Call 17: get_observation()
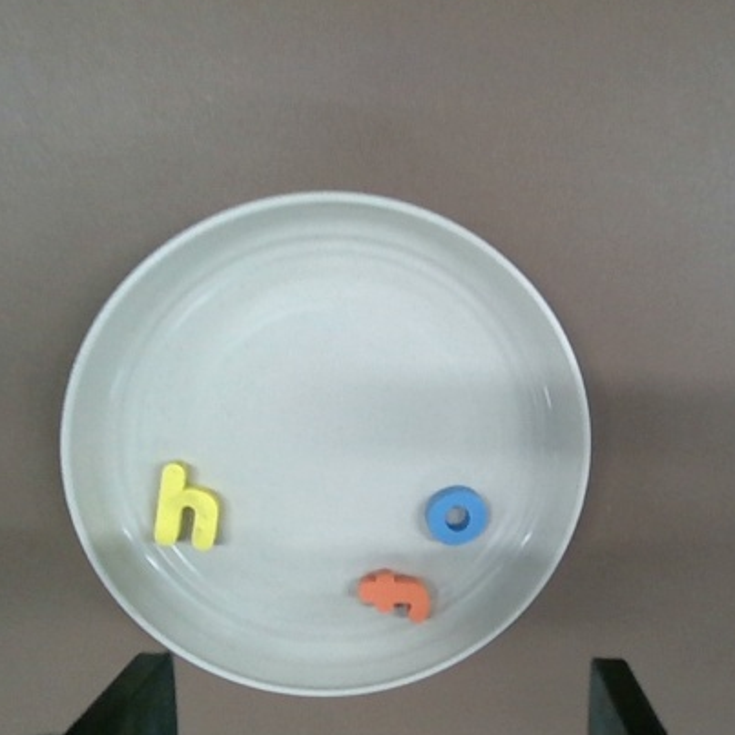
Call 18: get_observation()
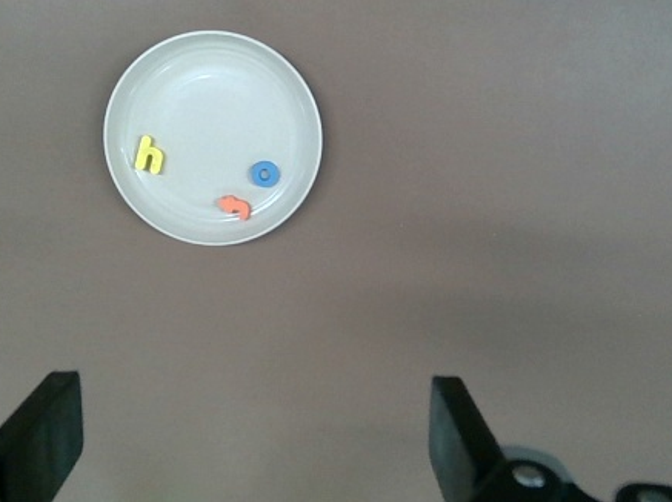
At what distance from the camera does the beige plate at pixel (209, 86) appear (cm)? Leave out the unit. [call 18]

55.3

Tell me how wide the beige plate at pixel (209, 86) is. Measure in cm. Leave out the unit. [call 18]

20.2

